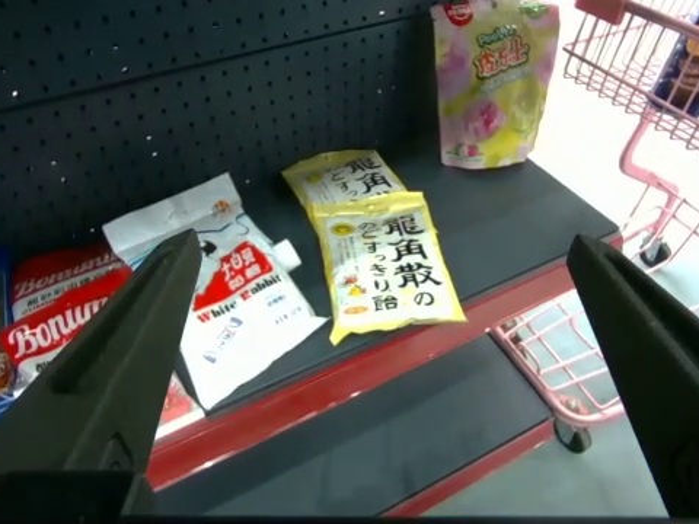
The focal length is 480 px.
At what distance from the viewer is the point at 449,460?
2.558 ft

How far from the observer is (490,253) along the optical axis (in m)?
0.54

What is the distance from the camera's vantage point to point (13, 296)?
1.652 ft

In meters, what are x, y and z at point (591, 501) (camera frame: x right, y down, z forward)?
(0.445, 0.440, 0.860)

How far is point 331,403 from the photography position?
0.47 m

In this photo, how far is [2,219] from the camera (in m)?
0.52

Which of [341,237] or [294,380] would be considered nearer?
[294,380]

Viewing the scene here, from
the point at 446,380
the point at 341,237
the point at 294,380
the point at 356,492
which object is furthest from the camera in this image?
the point at 446,380

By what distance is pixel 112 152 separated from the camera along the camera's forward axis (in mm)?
527

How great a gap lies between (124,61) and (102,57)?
0.77 inches

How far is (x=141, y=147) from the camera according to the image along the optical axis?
1.768 feet

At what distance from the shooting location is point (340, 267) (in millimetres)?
500

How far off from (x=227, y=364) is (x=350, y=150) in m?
0.36

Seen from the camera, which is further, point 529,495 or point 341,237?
point 529,495

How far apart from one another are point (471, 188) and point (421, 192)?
8.2 cm

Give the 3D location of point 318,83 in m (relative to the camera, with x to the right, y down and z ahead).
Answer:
(-0.038, -0.219, 0.590)

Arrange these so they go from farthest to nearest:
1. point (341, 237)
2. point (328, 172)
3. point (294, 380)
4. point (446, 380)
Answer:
point (446, 380)
point (328, 172)
point (341, 237)
point (294, 380)

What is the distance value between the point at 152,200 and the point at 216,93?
0.15 m

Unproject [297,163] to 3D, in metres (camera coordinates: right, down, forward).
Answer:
(-0.069, -0.132, 0.647)

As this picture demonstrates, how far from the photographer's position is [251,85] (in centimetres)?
55.3

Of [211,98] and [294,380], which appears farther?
[211,98]

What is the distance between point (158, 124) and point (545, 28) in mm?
483

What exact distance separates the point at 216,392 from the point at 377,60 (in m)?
0.44
